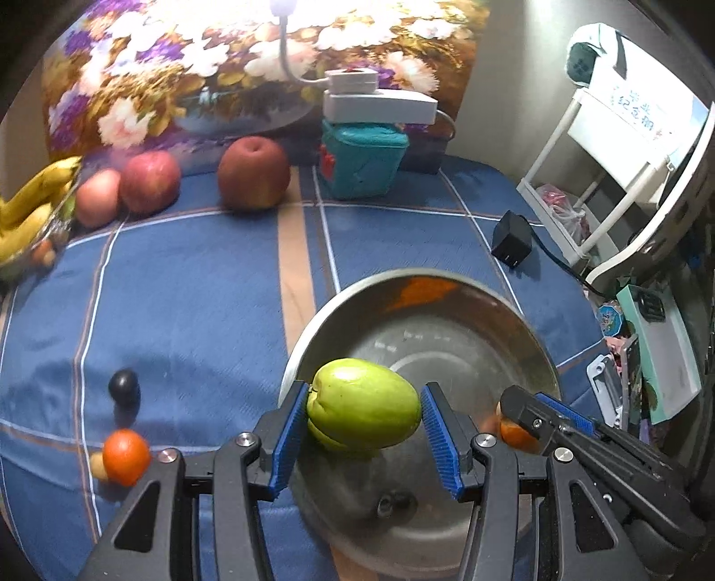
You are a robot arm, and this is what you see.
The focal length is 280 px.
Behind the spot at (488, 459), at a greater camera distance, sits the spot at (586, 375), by 18.0 centimetres.
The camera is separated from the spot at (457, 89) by 25.0 centimetres.
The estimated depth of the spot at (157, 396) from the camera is 14.8 centimetres.
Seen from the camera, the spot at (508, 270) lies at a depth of 29.1 centimetres.
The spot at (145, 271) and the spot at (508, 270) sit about 38.4 centimetres from each other.
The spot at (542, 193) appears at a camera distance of 43.5 centimetres.
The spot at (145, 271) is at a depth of 18.7 centimetres.
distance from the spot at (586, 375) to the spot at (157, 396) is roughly 43.0 centimetres
